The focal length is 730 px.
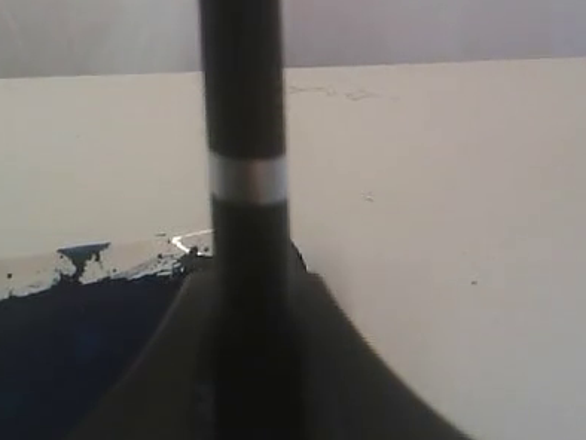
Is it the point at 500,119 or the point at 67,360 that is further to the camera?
the point at 500,119

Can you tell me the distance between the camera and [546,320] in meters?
0.36

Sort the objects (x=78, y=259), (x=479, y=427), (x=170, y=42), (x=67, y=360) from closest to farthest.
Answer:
1. (x=479, y=427)
2. (x=67, y=360)
3. (x=78, y=259)
4. (x=170, y=42)

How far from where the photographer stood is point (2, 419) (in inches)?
13.47

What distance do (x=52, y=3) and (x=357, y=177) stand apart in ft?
1.06

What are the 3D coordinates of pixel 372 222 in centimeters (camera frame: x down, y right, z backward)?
(0.1, 4.4, -41.4)

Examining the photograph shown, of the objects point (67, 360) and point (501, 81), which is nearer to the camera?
point (67, 360)

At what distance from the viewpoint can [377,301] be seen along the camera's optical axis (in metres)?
0.38

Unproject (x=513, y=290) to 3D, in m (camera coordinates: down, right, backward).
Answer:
(0.033, 0.106, -0.373)

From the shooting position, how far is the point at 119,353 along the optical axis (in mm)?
360

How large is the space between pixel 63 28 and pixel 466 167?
36.7 cm

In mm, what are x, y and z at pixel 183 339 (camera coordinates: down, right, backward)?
(15, -14, -95)

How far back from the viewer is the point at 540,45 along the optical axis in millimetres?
573

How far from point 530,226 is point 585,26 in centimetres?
23.6

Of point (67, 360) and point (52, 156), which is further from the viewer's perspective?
point (52, 156)

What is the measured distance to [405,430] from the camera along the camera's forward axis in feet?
0.25

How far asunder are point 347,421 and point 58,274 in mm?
349

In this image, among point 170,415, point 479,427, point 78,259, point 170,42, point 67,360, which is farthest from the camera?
point 170,42

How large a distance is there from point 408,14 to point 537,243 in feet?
0.81

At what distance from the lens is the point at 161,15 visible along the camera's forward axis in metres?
0.58

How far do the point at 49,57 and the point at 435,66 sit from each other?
0.34 m

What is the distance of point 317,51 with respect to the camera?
59.4 cm

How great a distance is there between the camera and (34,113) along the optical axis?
1.723 ft
